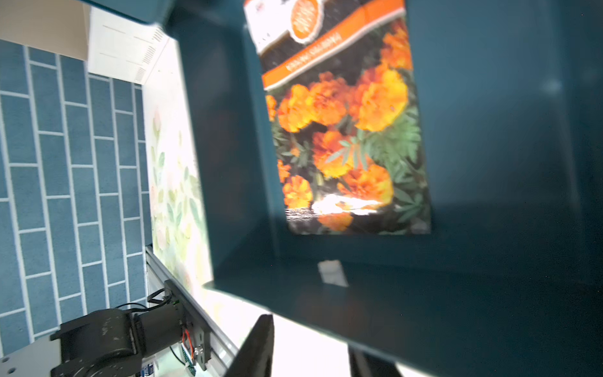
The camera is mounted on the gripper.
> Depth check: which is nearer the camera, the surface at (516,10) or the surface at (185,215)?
surface at (516,10)
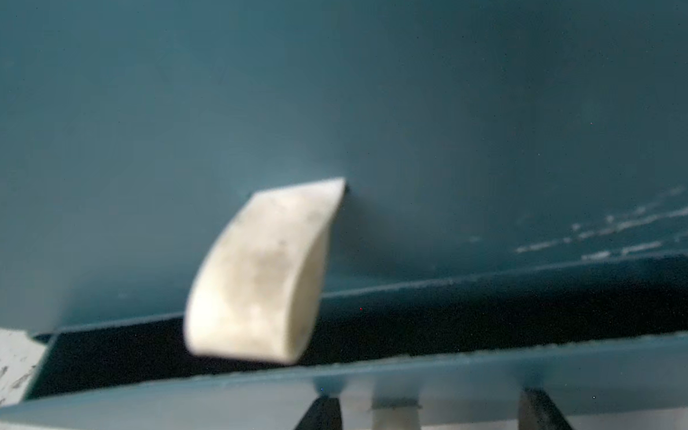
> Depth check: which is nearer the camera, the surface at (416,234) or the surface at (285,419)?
surface at (416,234)
